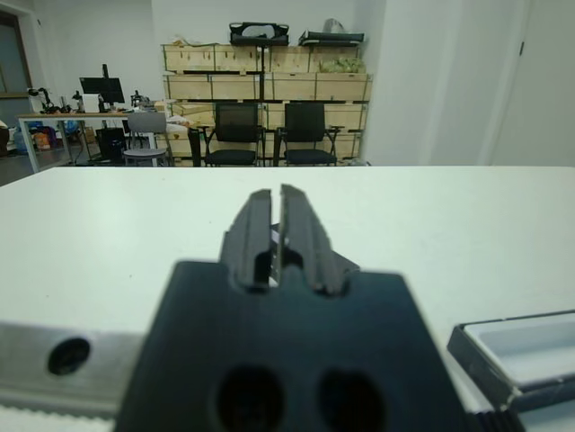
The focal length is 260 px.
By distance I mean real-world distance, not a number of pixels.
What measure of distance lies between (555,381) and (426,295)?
12.1cm

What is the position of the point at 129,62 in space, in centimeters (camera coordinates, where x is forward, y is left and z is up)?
(378.7, 208.1, 223.3)

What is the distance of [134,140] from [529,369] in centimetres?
374.2

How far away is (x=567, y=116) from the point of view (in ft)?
4.443

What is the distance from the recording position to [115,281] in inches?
10.90

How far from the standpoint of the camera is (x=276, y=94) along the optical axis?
3.364m

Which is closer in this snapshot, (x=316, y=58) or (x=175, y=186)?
(x=175, y=186)

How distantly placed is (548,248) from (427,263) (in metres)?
0.178

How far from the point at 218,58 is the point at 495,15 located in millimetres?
2763

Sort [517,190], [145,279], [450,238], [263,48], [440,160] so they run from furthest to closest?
[263,48] → [440,160] → [517,190] → [450,238] → [145,279]

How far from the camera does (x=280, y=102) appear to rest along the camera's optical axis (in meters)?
3.395

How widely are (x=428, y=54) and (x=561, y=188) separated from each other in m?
2.270

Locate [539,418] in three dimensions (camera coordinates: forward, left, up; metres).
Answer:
(0.154, -0.167, -0.126)

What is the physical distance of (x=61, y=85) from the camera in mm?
3953

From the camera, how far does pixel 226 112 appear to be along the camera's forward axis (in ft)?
9.962

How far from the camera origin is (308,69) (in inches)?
128.95

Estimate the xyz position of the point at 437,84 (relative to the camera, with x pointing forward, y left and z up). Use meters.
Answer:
(2.212, -1.376, 1.122)

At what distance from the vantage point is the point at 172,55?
10.837ft

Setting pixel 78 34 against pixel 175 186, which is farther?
pixel 78 34

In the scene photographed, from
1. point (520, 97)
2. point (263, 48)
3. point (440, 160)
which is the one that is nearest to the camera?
point (520, 97)

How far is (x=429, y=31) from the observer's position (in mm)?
2172

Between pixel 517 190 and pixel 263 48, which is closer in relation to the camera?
pixel 517 190

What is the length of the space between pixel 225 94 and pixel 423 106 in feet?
7.655
